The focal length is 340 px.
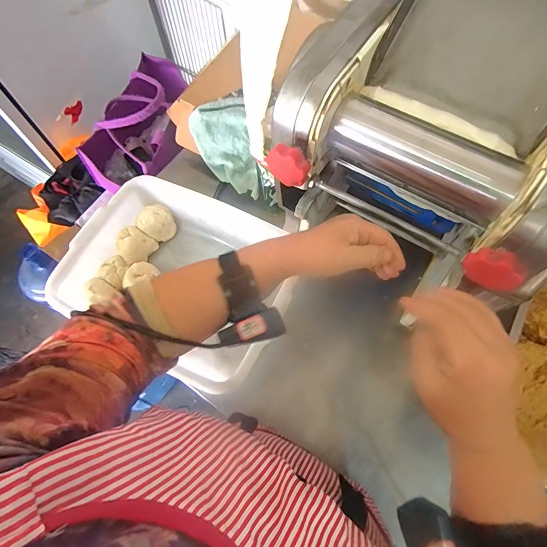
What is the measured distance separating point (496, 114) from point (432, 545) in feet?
1.28

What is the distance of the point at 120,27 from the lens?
41.10 inches

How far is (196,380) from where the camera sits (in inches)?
17.81

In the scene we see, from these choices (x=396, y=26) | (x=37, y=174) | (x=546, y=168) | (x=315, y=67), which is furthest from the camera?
(x=37, y=174)

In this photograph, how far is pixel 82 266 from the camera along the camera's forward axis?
21.89 inches

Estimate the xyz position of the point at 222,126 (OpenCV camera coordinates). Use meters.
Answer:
(-0.094, -0.268, 0.622)

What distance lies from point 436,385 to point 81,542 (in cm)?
24.2

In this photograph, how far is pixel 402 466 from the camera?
0.51 m

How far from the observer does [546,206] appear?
261mm

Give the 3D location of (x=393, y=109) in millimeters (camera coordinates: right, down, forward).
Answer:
(122, -167, 348)

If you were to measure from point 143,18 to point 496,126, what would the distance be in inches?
45.76

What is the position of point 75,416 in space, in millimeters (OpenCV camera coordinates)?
(-135, 97, 232)

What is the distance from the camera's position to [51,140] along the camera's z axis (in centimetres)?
98.4

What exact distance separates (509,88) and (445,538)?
0.41 m

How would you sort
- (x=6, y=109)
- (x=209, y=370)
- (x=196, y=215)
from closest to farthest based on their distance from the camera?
(x=209, y=370)
(x=196, y=215)
(x=6, y=109)

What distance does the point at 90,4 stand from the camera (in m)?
0.95

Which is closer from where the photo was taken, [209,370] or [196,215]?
[209,370]

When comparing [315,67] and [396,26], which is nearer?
[315,67]

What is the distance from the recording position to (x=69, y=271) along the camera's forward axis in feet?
1.77

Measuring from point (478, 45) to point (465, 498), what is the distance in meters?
0.42

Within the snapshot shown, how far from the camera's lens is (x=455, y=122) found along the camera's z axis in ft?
1.09

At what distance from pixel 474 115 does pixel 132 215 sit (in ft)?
1.75

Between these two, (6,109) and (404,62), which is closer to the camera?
(404,62)
